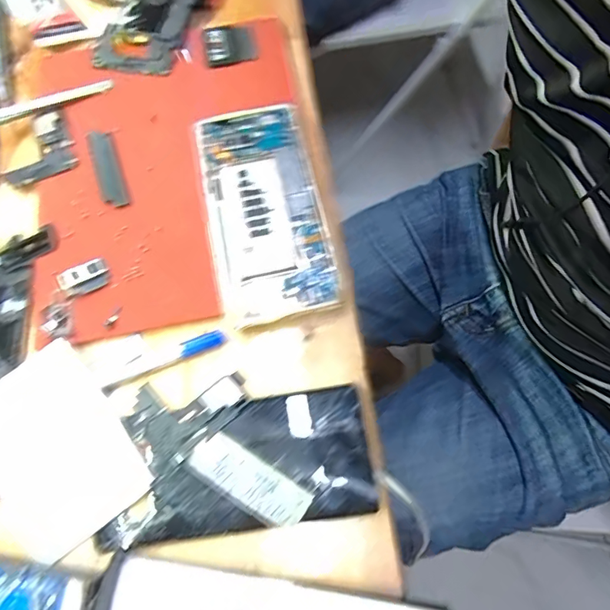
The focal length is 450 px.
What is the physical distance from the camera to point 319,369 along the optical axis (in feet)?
0.915

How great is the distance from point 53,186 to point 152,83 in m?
0.109

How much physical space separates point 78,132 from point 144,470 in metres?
0.248

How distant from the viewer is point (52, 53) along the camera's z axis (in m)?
0.367

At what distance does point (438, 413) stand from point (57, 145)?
0.406 metres

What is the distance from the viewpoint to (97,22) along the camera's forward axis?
384 millimetres

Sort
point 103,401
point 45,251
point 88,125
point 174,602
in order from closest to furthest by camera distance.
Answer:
point 174,602 < point 103,401 < point 45,251 < point 88,125

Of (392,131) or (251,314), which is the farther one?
(392,131)

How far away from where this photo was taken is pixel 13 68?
0.371m

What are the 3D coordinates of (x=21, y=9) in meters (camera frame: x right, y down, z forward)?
(-0.238, -0.249, 0.380)

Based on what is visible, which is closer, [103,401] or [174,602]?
[174,602]

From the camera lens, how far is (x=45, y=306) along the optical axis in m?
0.291

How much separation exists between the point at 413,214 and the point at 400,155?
802mm

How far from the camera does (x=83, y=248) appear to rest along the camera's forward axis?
30.1cm

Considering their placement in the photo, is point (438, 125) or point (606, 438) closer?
point (606, 438)

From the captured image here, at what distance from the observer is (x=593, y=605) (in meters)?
1.080

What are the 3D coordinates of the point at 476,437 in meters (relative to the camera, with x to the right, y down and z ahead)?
(0.158, 0.122, 0.416)

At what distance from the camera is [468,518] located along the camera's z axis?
406 millimetres

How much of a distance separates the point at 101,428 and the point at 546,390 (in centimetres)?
36.6

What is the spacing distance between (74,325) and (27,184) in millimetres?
120

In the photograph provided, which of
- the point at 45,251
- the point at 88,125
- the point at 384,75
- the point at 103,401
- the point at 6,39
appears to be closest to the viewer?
the point at 103,401

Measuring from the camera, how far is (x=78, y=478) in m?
0.257

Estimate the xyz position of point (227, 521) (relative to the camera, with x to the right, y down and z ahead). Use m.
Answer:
(-0.042, 0.118, 0.247)
